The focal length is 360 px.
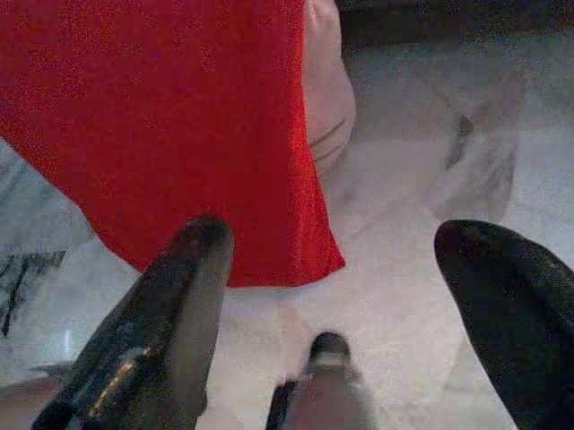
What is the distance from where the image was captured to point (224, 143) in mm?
351

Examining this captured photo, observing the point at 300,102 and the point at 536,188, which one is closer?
the point at 300,102

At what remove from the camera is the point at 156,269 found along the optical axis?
0.234ft

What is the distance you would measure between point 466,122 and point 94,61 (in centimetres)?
58.2

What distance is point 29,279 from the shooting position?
712 mm

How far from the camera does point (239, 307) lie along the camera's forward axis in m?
0.640

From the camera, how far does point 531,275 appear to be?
66 millimetres

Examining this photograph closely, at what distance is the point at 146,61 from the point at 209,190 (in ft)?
0.485

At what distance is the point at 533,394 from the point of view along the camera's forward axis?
6.7 centimetres

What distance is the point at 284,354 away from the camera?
24.52 inches

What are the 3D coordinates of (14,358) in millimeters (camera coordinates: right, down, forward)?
(-528, 298, 701)

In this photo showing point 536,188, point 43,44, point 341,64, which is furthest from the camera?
point 536,188

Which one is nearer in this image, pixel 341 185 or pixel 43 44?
pixel 43 44

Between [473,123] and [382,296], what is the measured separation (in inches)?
13.41

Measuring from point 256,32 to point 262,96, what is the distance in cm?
5.2

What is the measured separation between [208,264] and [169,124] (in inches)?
11.37

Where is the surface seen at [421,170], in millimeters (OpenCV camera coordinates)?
(232, -61, 636)

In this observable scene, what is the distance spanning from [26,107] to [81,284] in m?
0.459

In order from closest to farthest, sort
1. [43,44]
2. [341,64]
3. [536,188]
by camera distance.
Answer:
[43,44], [341,64], [536,188]

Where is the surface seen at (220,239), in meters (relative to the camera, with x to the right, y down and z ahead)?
(-0.017, 0.008, 0.091)

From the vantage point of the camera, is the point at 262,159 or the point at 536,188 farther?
the point at 536,188

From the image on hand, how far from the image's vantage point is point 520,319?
6.8cm

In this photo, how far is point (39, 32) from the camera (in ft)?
0.941
